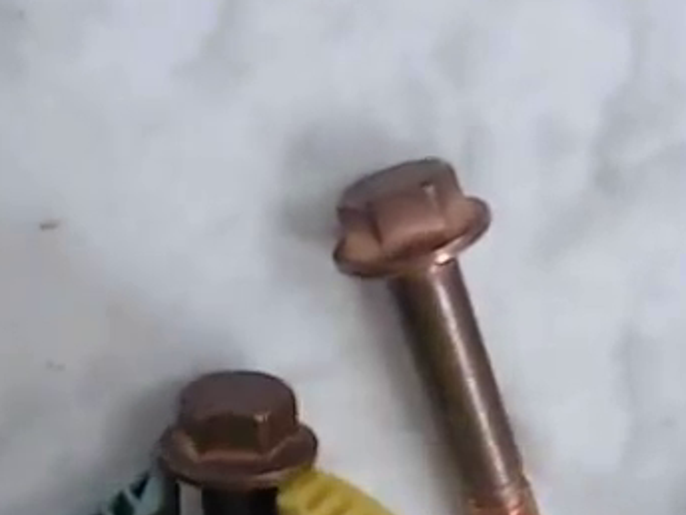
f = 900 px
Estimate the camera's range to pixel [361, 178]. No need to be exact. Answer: 12 centimeters.
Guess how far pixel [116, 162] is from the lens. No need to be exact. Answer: 12 centimeters.
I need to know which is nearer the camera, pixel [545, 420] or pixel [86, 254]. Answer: Pixel [86, 254].
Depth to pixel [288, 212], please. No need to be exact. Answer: 12 centimeters.
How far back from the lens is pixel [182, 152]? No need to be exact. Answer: 12 centimeters.
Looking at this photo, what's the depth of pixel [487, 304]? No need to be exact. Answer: 13 centimeters.
